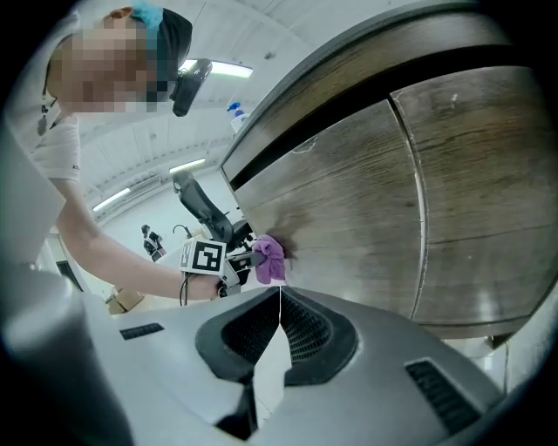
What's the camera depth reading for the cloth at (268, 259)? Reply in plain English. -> It's roughly 33.9 cm from the lens.
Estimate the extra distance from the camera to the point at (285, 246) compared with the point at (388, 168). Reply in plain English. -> My estimate is 21.2 cm.
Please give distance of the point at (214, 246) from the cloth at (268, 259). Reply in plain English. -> Straight line: 14.8 cm.
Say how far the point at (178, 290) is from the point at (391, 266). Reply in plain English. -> I'd say 39.5 cm.
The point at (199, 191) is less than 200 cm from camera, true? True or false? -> True
